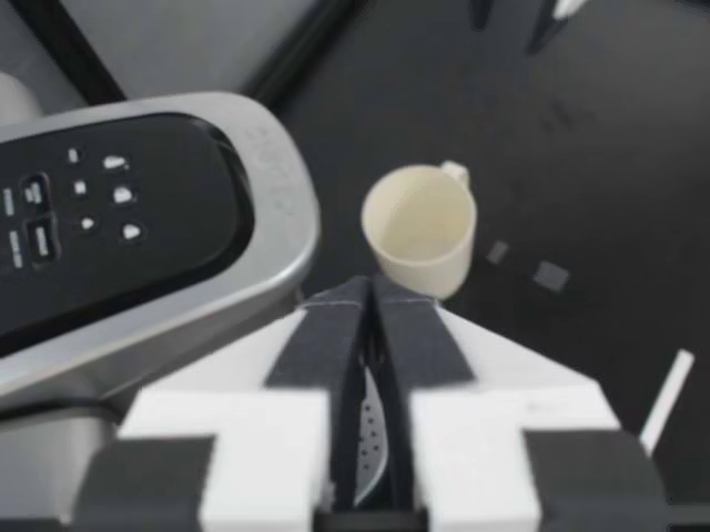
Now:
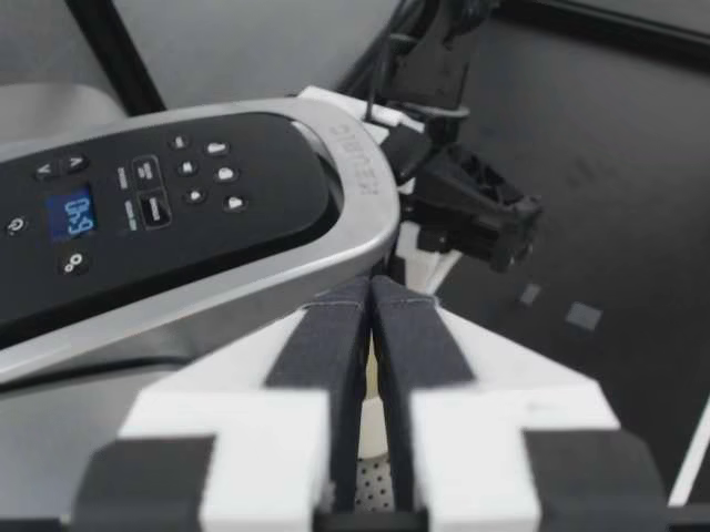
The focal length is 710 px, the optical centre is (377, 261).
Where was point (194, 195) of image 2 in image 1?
[86, 223]
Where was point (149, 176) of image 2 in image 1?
[37, 200]
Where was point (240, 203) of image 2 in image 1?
[137, 232]
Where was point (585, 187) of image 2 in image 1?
[559, 135]
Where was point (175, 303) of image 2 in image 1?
[65, 353]
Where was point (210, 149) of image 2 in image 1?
[107, 164]
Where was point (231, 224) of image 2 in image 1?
[126, 258]
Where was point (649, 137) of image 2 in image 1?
[629, 78]
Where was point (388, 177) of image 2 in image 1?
[308, 193]
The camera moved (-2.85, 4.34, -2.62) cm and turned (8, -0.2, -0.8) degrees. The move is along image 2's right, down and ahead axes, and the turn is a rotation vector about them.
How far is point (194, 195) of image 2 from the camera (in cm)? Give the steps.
Match in image 1: (86, 223)
Lens distortion: small
Without the rotation = (86, 223) rotated by (-8, 0.2, 0.8) degrees = (88, 318)
Shift in y = 318 - 195 = 123 px
Pixels from centre = 318 - 261 = 57 px
Depth = (focal length * move down - pixels from centre * move ahead) / shift = (710 * 4.34 - 57 * (-2.62)) / 123 = (3081.4 - (-149.34)) / 123 = 3230.74 / 123 = 26.3 cm
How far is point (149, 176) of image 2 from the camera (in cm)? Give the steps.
Match in image 1: (37, 200)
Lens distortion: small
Without the rotation = (37, 200) rotated by (-8, 0.2, 0.8) degrees = (41, 295)
Shift in y = 295 - 176 = 119 px
Pixels from centre = 295 - 261 = 34 px
Depth = (focal length * move down - pixels from centre * move ahead) / shift = (710 * 4.34 - 34 * (-2.62)) / 119 = (3081.4 - (-89.08)) / 119 = 3170.48 / 119 = 26.6 cm
